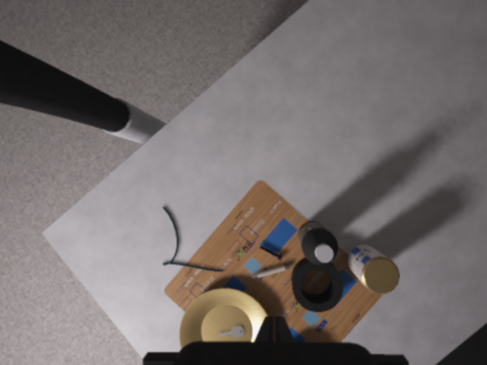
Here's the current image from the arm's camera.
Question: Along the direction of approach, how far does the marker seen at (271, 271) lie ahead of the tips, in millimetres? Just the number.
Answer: 430

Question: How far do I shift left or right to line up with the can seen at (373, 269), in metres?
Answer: 0.195 right

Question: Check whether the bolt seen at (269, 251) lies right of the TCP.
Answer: no

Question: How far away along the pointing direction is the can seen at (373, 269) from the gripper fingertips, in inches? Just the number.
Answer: 12.9

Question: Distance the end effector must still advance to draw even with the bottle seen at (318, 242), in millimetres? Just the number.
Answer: 299

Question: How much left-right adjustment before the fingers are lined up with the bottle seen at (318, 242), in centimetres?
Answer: 8.1 right

